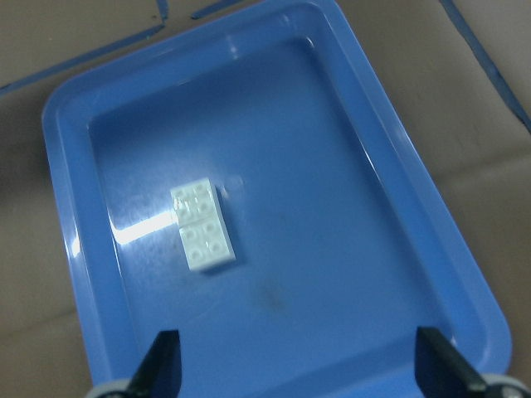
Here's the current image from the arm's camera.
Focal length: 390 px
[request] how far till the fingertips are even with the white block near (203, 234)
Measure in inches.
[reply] 5.1
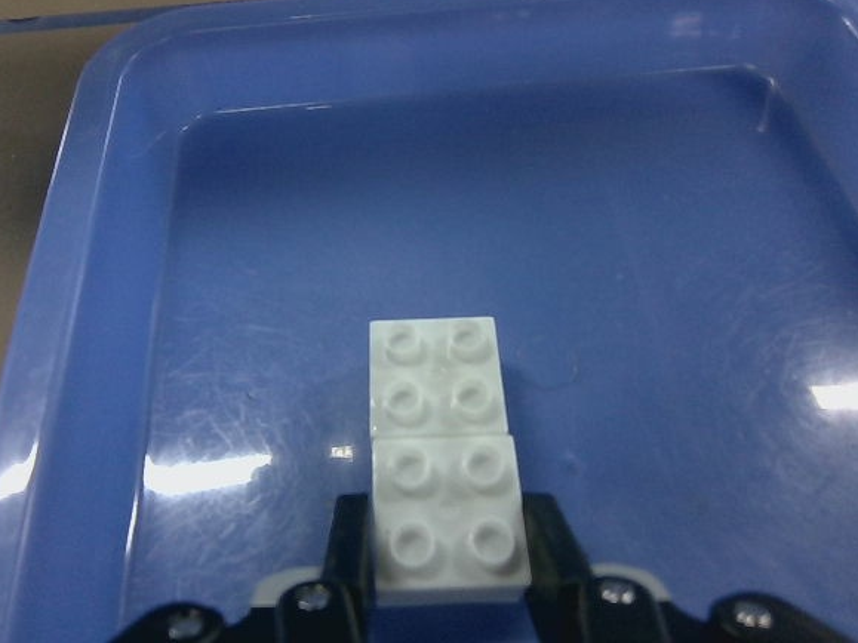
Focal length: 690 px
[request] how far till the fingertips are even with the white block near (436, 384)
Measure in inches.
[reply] 0.4
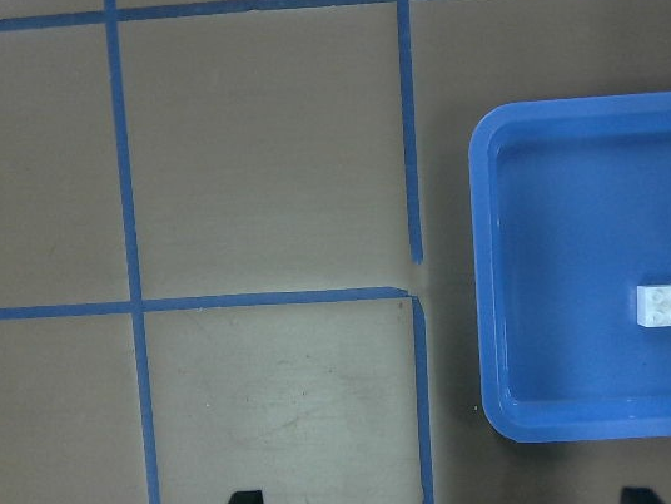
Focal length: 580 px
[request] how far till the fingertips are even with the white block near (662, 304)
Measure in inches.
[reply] 12.1
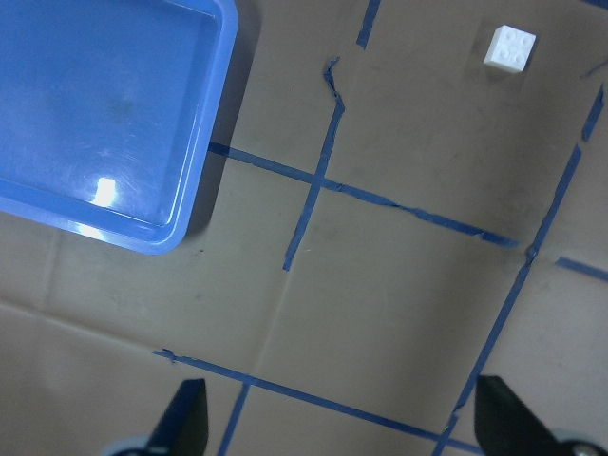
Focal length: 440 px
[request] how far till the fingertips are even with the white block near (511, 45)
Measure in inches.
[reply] 10.3
